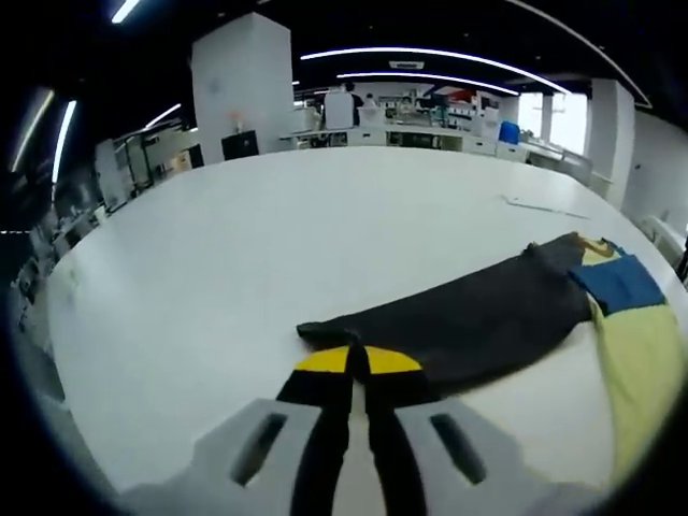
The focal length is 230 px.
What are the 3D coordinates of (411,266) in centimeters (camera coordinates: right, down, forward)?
(6.1, 1.3, 23.8)

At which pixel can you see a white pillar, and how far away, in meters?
[245, 81], 1.835 meters

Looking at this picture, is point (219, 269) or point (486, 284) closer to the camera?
point (486, 284)

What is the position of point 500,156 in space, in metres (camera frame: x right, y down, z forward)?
(1.515, -1.014, 1.849)

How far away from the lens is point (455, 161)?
2.275ft

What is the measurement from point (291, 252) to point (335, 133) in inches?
87.85

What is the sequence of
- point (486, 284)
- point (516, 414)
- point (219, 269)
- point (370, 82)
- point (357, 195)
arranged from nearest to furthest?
point (516, 414) → point (486, 284) → point (219, 269) → point (357, 195) → point (370, 82)

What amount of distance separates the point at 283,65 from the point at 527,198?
339.9 cm

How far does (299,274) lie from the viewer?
0.235m

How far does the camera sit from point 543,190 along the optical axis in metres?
0.480

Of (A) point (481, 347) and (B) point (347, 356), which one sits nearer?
(B) point (347, 356)

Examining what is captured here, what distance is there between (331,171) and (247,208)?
266mm

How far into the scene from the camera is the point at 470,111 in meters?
4.524

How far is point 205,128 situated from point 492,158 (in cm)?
288.9

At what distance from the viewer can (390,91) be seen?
4.957 metres

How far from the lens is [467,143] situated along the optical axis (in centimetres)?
187.8

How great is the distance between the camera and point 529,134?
3495 millimetres

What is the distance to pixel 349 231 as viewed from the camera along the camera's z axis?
0.306m
